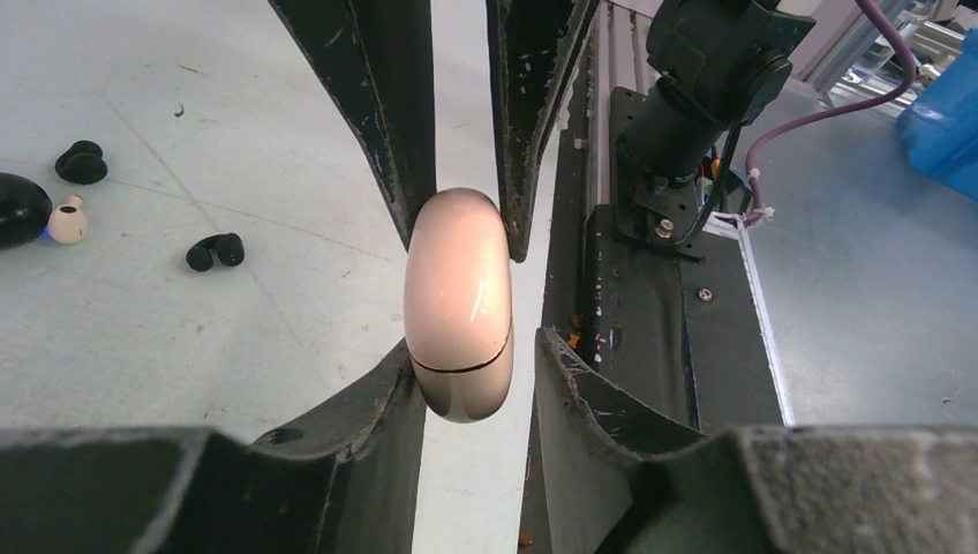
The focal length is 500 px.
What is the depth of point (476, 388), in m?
0.103
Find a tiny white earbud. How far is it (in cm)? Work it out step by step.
Pixel: (68, 219)
Edges: (62, 204), (72, 244)
Apparent span = √((72 - 62)² + (244 - 204)²) = 41 px
Real span ≈ 2.0 cm
Depth = focal length × real span / apparent span = 500 × 2.0 / 41 = 24.4 cm
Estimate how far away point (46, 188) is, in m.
0.255
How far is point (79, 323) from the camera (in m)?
0.220
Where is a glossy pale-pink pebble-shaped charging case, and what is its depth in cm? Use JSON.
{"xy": [457, 289], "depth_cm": 9.9}
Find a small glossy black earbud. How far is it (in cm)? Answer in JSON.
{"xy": [219, 246], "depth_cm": 25.0}
